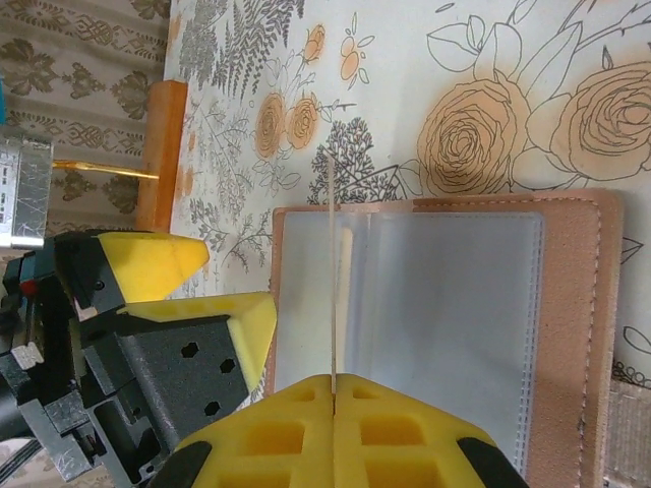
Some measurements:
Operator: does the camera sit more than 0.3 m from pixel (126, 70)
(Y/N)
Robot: Y
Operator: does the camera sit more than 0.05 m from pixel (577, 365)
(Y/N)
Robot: Y
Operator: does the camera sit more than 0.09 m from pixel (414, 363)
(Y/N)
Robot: Y
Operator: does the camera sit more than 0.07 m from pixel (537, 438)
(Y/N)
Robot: Y
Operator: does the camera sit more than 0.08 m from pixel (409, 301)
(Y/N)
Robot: Y
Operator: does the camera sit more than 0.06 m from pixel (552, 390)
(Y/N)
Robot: Y
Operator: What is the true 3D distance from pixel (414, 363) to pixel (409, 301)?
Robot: 0.021 m
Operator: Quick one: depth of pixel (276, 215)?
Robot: 0.218 m
